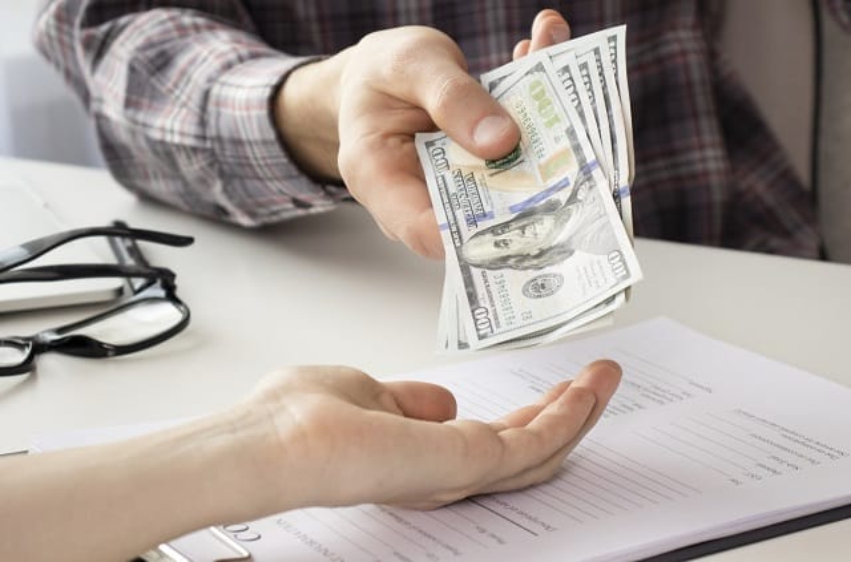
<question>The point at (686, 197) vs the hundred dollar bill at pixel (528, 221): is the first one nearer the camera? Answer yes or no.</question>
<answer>no</answer>
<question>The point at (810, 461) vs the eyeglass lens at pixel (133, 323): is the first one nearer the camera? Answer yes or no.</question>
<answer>yes</answer>
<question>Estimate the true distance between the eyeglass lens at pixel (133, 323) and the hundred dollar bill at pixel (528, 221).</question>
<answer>19.1 cm</answer>
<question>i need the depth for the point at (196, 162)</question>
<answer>95.2 cm</answer>
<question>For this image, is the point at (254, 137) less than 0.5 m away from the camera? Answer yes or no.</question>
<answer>no</answer>
